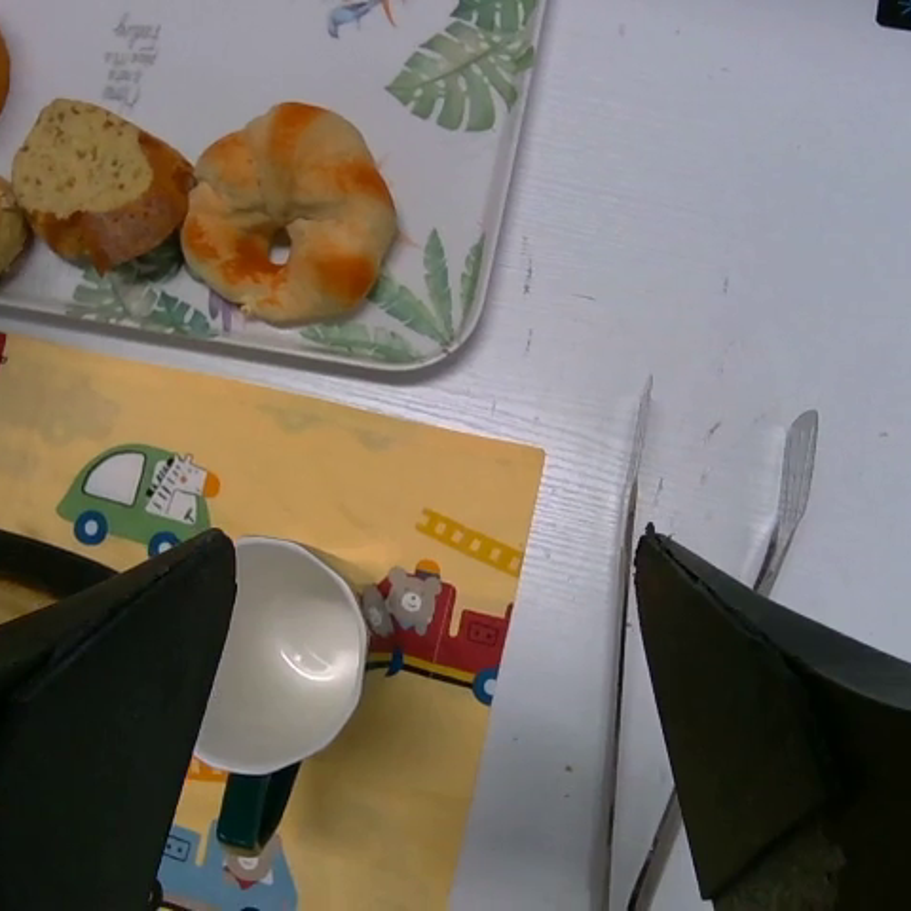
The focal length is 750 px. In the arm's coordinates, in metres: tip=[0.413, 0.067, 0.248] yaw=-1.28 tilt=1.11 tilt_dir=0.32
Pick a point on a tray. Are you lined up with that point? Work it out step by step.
Tray: pixel (429, 74)
Spot straight below the gripper: (479, 599)
Error right in the image ≈ -0.029 m
Error up in the image ≈ 0.293 m
Image right, in the arm's axes = (cos(yaw), sin(yaw)) = (cos(-1.28), sin(-1.28)) = (0.287, -0.958)
Image up, in the arm's axes = (-sin(yaw), cos(yaw)) = (0.958, 0.287)
Move = error right × image right + error up × image up = -0.029 × (0.287, -0.958) + 0.293 × (0.958, 0.287) = (0.272, 0.112) m
Target = tip + move = (0.413, 0.067) + (0.272, 0.112) = (0.685, 0.179) m
Distance to move = √(0.272² + 0.112²) = 0.294 m
Lined up (within 0.02 m)? 0.294 ≥ 0.02, so no
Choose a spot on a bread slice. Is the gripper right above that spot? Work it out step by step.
Bread slice: pixel (99, 185)
Spot straight below the gripper: (479, 599)
Error right in the image ≈ -0.192 m
Error up in the image ≈ 0.203 m
Image right, in the arm's axes = (cos(yaw), sin(yaw)) = (cos(-1.28), sin(-1.28)) = (0.287, -0.958)
Image up, in the arm's axes = (-sin(yaw), cos(yaw)) = (0.958, 0.287)
Move = error right × image right + error up × image up = -0.192 × (0.287, -0.958) + 0.203 × (0.958, 0.287) = (0.139, 0.242) m
Target = tip + move = (0.413, 0.067) + (0.139, 0.242) = (0.552, 0.309) m
Distance to move = √(0.139² + 0.242²) = 0.279 m
Lined up (within 0.02 m)? 0.279 ≥ 0.02, so no
